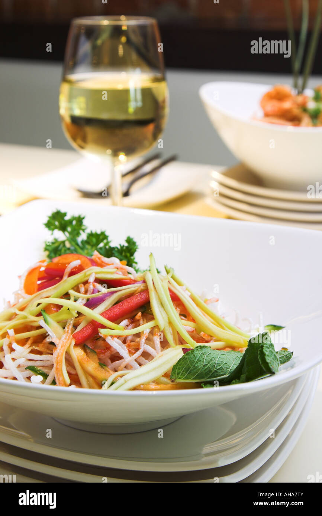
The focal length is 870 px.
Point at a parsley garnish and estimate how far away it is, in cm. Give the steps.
Pixel: (84, 239)
Endpoints: (45, 226), (135, 254)
Size in the image = √((135 − 45)² + (254 − 226)²) = 94 px
True size ≈ 7.1 cm
Distance = focal length × true size / size in the image = 870 × 7.1 / 94 = 65.7 cm
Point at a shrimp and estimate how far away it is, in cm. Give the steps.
Pixel: (285, 107)
Endpoints: (262, 97), (311, 119)
Size in the image = √((311 − 262)² + (119 − 97)²) = 54 px
True size ≈ 5.0 cm
Distance = focal length × true size / size in the image = 870 × 5.0 / 54 = 80.6 cm
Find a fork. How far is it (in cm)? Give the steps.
Pixel: (134, 179)
Endpoints: (84, 196), (176, 156)
Size in the image = √((176 − 84)² + (196 − 156)²) = 100 px
True size ≈ 10.0 cm
Distance = focal length × true size / size in the image = 870 × 10.0 / 100 = 87.0 cm
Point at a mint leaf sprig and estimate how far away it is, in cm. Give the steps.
Pixel: (230, 363)
Endpoints: (171, 372), (292, 354)
Size in the image = √((292 − 171)² + (372 − 354)²) = 122 px
True size ≈ 7.1 cm
Distance = focal length × true size / size in the image = 870 × 7.1 / 122 = 50.6 cm
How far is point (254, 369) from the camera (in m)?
0.502
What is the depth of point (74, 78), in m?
0.743
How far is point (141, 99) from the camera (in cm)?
73.8
